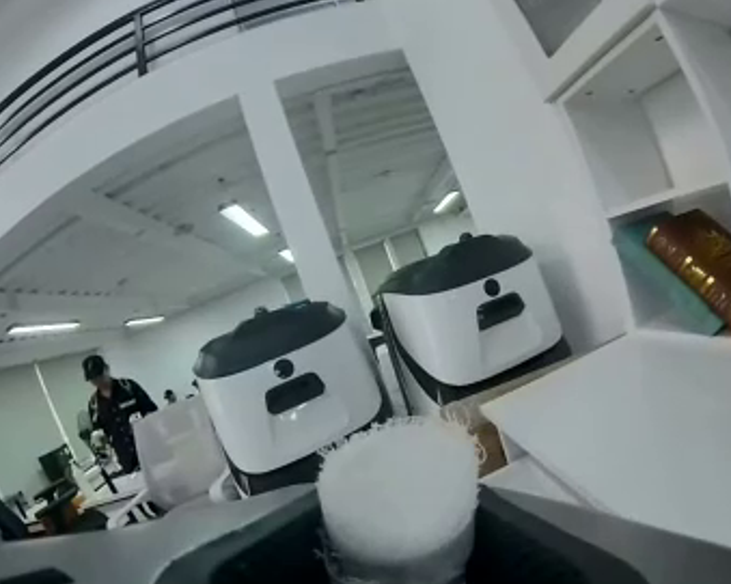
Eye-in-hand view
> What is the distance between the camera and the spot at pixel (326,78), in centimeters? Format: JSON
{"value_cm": 185.5}
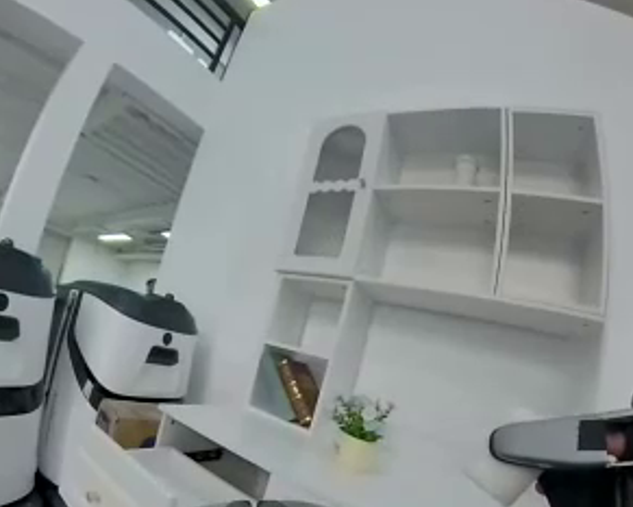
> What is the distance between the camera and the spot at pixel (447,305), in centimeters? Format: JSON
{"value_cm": 102.3}
